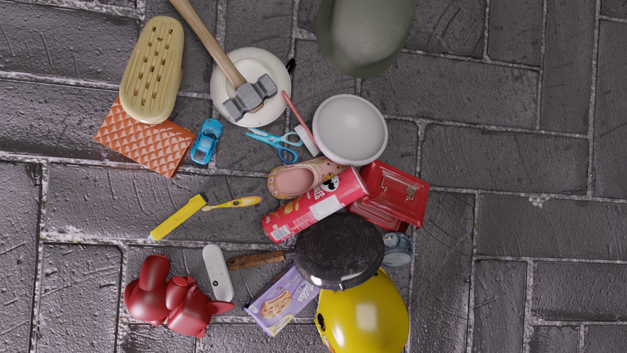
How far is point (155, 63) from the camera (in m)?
0.914
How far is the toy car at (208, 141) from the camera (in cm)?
99.3
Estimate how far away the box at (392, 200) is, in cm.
105.4
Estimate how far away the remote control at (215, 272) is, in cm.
99.7
